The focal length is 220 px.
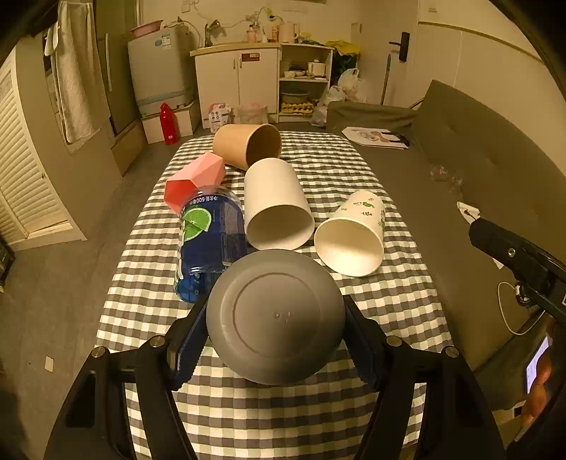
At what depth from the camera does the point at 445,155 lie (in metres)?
0.797

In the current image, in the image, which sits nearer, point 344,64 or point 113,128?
point 113,128

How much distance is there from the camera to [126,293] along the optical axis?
193mm

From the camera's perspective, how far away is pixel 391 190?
696 mm

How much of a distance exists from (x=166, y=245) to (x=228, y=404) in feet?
0.639

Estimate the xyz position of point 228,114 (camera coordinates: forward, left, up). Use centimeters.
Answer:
(166.8, 46.6, 101.7)

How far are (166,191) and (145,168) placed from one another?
57.82 inches

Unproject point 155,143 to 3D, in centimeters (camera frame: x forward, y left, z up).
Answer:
(165.9, 117.1, 82.0)

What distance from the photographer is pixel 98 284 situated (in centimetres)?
70.7

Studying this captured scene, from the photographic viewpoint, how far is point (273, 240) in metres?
0.244

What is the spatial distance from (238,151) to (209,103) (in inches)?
70.31

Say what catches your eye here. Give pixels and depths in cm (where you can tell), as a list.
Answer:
- checked tablecloth (354, 170): 37.4 cm
- brown paper cup (247, 145)
- blue bottle (209, 241): 17.1 cm
- pink cup (194, 182): 24.1 cm
- grey cup (275, 317): 8.6 cm
- white cup (276, 205)

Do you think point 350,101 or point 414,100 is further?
point 350,101

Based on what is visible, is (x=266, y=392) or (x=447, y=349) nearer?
(x=447, y=349)

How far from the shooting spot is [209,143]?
1.462 ft

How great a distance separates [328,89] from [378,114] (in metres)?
0.987

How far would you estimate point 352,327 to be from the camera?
0.282 ft

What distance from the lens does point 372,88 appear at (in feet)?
5.004
